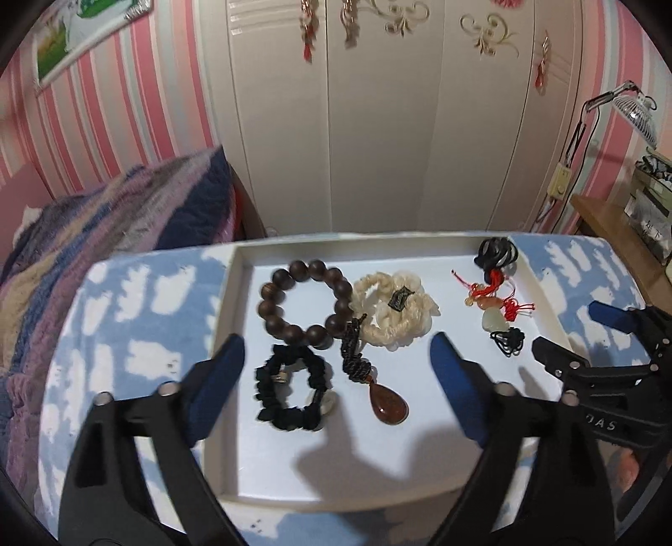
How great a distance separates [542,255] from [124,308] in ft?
1.878

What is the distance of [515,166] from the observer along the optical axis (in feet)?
3.003

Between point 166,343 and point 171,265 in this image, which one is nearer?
point 166,343

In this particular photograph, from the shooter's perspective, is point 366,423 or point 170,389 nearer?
point 170,389

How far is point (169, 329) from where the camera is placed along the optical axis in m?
0.223

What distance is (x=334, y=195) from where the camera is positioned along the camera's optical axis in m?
1.035

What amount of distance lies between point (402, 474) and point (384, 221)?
108.5cm

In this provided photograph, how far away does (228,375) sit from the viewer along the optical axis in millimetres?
87

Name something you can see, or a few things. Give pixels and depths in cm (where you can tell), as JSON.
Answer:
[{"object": "white tray", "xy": [227, 336]}, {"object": "bed", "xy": [105, 222]}, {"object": "black cord", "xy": [387, 405]}, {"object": "cream shell bracelet", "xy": [395, 311]}, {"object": "black scrunchie", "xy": [290, 392], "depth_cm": 19.3}, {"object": "dark wooden bead bracelet", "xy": [304, 304]}]

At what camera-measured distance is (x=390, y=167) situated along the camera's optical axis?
3.135 feet

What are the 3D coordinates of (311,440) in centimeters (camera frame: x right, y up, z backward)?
(-1.8, -13.3, -16.6)

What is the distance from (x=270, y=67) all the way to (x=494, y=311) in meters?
0.890

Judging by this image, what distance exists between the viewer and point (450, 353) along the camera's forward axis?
9.1cm

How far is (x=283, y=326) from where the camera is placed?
8.60 inches

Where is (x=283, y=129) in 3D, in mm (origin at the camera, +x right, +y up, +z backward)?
(-186, 488, -815)

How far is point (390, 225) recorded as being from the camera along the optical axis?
116.9cm

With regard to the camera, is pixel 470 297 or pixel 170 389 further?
pixel 470 297

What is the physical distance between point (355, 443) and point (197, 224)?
0.734m
